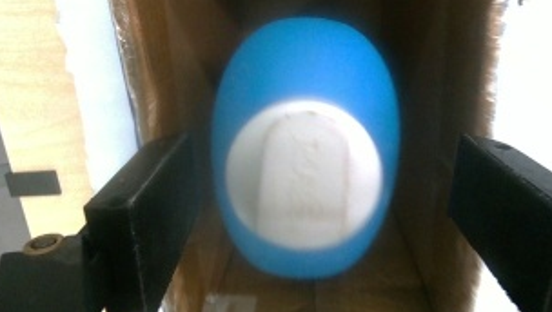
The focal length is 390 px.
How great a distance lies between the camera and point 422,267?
150 millimetres

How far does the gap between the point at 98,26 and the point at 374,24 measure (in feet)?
0.601

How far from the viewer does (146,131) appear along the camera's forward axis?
0.091 m

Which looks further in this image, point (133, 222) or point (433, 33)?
point (433, 33)

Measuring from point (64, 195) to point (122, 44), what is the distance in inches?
9.93

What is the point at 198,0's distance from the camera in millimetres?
153

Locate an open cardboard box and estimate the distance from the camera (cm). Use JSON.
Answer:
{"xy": [434, 109], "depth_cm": 13.4}

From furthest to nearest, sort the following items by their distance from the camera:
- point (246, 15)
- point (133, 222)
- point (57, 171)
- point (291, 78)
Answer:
point (57, 171) > point (246, 15) > point (291, 78) > point (133, 222)

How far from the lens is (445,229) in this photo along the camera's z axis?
0.114 m

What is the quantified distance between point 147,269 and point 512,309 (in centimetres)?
31.9

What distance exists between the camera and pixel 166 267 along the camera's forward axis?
0.276 ft

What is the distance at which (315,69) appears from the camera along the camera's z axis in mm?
103

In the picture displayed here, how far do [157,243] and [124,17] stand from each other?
5.7 centimetres

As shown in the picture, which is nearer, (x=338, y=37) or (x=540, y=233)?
(x=540, y=233)

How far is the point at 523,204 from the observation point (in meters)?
0.073

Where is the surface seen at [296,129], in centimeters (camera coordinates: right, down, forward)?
(0.5, -0.7, 9.7)

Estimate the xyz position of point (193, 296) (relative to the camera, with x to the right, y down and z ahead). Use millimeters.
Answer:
(-28, 48, 137)

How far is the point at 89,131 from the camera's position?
0.289 m
